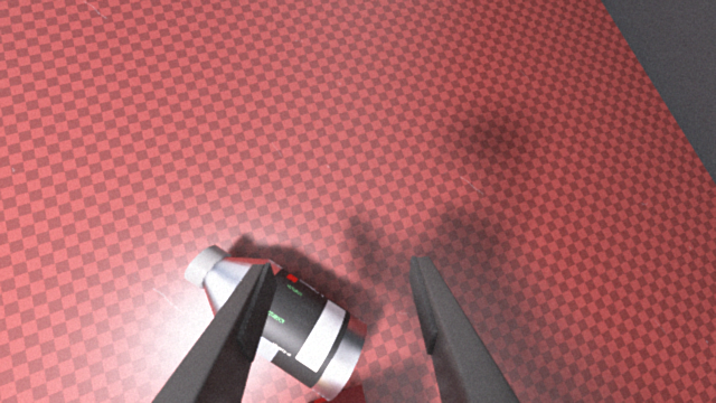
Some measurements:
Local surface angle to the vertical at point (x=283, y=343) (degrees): 78
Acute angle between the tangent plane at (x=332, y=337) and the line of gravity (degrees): 62
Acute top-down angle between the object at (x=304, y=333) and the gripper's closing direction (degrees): 35
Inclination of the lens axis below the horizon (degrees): 77
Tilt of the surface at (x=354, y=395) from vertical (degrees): 0
